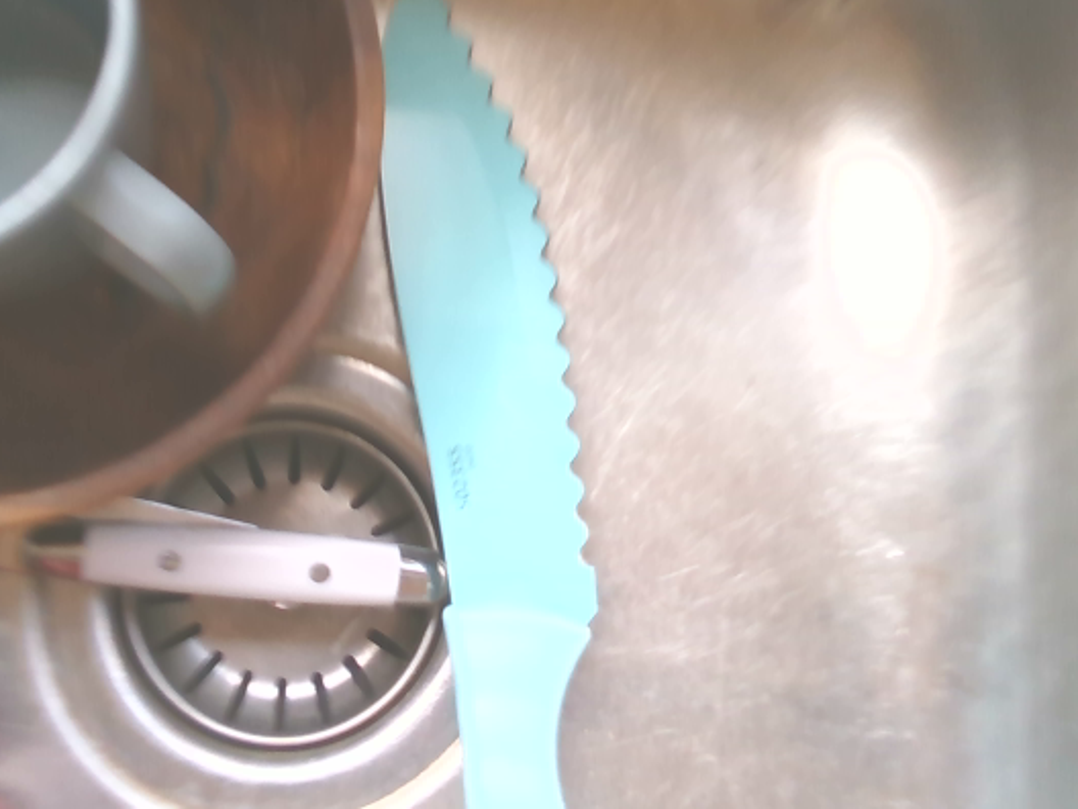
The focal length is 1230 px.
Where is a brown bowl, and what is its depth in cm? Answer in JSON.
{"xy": [272, 238], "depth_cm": 27.7}
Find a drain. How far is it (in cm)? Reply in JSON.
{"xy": [272, 646], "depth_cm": 29.9}
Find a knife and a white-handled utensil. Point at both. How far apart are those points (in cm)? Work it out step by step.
Knife: pixel (491, 421), depth ≈ 30.0 cm
White-handled utensil: pixel (254, 564), depth ≈ 28.4 cm
Difference across the image ≈ 6.3 cm
Depth difference = 30.0 - 28.4 = 1.6 cm
Straight-line distance = √(difference across the image² + depth difference²) = √(6.3² + 1.6²) = 6.5 cm
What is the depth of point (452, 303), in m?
0.30
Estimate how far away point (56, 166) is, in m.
0.20
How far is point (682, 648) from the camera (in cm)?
29.7
